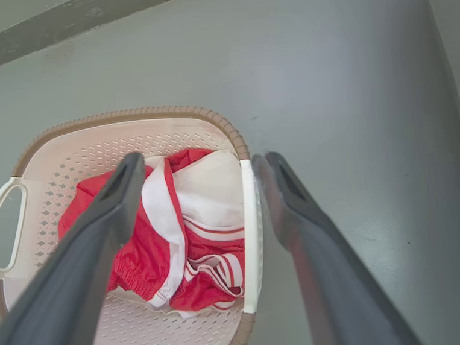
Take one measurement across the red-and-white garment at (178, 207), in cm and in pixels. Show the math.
Real size ≈ 17.9 cm
Opposite edges: (175, 309), (181, 151)
Size in the image = √((181 - 175)² + (309 - 151)²) = 158 px
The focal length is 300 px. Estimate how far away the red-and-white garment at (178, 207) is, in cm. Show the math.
Depth = focal length × real size / size in the image = 300 × 17.9 / 158 = 34.0 cm
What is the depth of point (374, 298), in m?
0.059
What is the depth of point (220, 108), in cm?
41.4
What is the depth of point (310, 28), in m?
0.397
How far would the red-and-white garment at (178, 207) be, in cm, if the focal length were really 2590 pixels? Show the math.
Depth = focal length × real size / size in the image = 2590 × 17.9 / 158 = 293.4 cm
